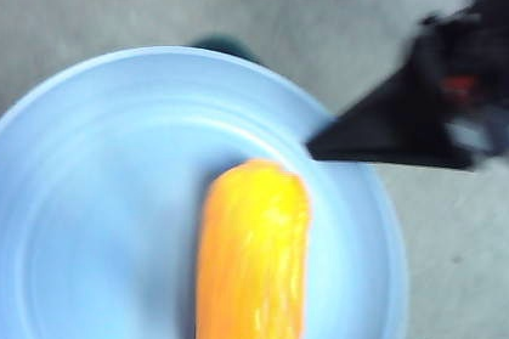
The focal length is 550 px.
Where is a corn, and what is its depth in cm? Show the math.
Pixel: (249, 316)
Opposite edges: (196, 322), (302, 329)
Span in the image = sqrt((302 - 196)**2 + (329 - 322)**2) = 106 px
Actual span ~ 4.5 cm
Distance from the camera = focal length * actual span / span in the image = 550 * 4.5 / 106 = 23.3 cm
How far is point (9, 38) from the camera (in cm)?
40.0
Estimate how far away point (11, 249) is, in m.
0.230
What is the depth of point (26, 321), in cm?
23.3
